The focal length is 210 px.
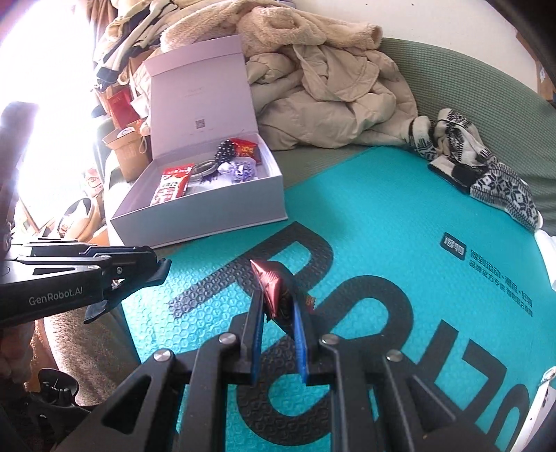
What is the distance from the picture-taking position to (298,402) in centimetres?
12.3

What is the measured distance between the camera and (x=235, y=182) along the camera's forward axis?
353 millimetres

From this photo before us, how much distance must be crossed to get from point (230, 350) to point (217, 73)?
515 millimetres

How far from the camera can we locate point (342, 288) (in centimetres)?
19.2

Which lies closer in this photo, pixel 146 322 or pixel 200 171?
pixel 146 322

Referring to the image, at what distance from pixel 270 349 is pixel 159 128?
45.8cm

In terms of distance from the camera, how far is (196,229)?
0.826ft

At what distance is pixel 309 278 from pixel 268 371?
0.096m

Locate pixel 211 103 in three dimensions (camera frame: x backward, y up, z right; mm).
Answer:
(-368, 288, -137)

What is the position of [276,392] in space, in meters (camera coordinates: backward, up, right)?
(-0.130, -0.113, 0.000)

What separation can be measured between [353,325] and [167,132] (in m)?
0.468

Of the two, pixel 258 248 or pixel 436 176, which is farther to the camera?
pixel 436 176

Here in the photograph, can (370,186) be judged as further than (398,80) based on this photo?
No

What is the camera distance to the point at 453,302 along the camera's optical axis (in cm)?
15.4

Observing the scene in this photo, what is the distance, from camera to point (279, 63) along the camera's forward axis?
0.373 m

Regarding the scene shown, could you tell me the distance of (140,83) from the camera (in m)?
0.419

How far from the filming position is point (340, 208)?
0.277 metres
